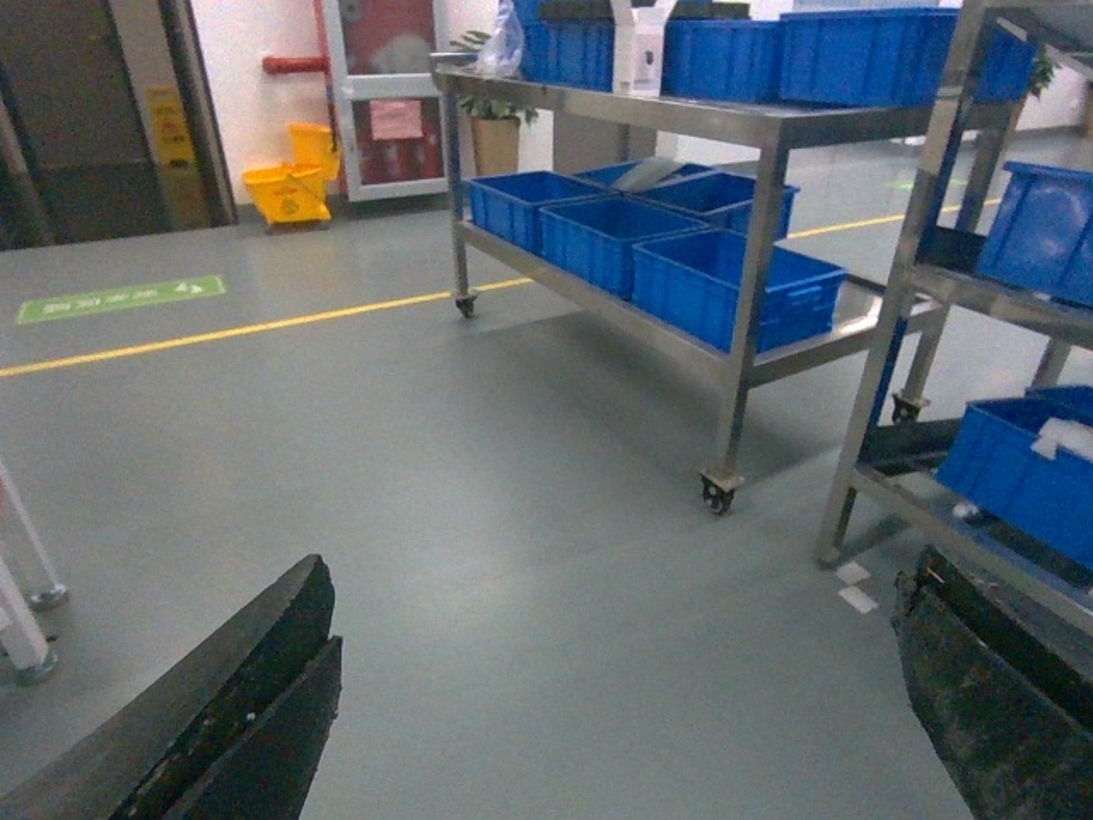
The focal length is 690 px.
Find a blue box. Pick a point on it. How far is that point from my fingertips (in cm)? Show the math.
Where the fingertips would meet: at (618, 583), depth: about 10.0 cm
Blue box: at (1037, 248), depth: about 104.6 cm
Ahead = object depth - fingertip depth = 104.6 - 10.0 = 94.6 cm
Right of the fingertips: about 72.5 cm
Down from the fingertips: about -29.8 cm
Straight-line distance = sqrt(ahead^2 + right^2 + down^2) = sqrt(94.6^2 + 72.5^2 + (-29.8)^2) = 122.9 cm
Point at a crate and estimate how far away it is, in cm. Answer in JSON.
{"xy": [685, 274], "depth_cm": 160.7}
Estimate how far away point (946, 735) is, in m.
0.095
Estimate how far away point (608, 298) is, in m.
1.861
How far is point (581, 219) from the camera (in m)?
2.193
